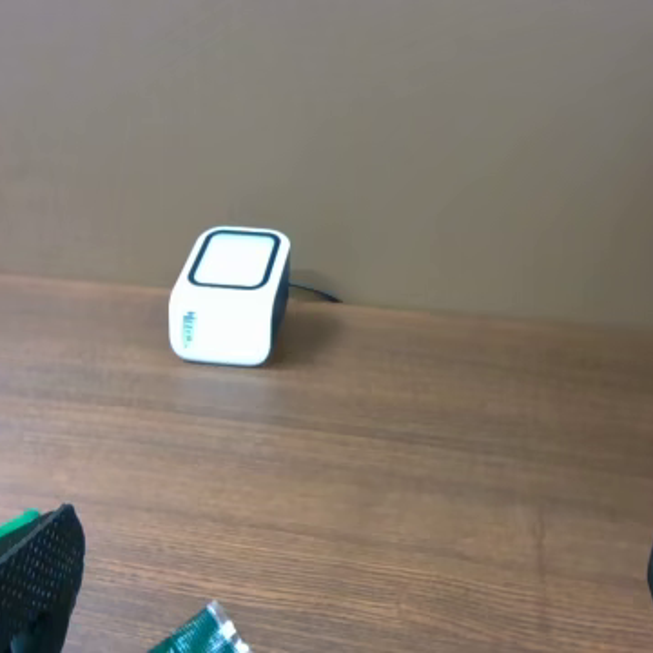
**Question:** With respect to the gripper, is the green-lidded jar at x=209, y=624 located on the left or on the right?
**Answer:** left

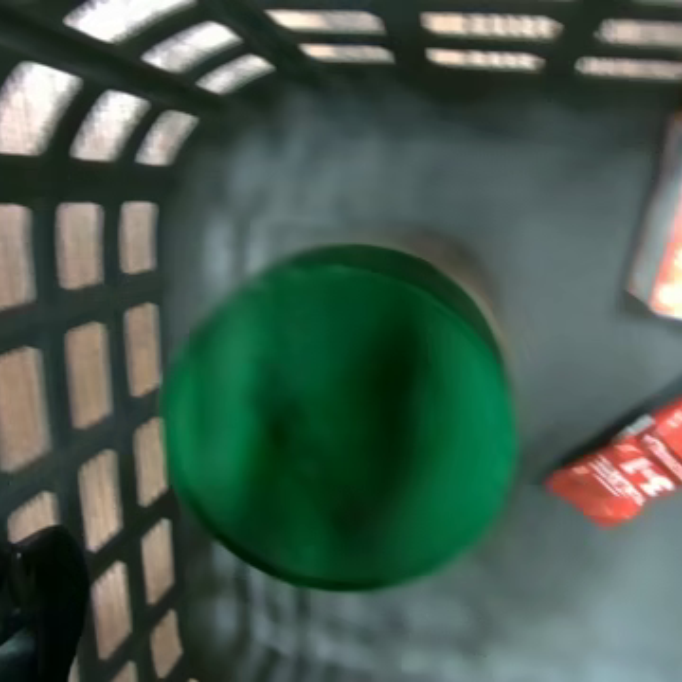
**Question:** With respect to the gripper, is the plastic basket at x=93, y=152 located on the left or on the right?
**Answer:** left

